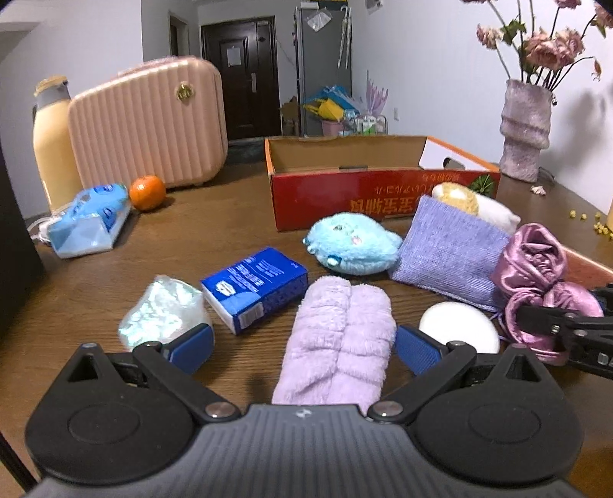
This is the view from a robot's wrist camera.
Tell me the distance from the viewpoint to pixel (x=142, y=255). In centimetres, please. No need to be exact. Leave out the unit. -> 32
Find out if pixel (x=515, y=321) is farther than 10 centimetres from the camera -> yes
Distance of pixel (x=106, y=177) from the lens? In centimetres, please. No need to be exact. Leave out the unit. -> 44
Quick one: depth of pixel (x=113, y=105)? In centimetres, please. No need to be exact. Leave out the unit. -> 37
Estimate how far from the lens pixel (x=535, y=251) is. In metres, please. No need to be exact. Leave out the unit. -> 0.16
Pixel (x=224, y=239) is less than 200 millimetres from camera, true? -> no
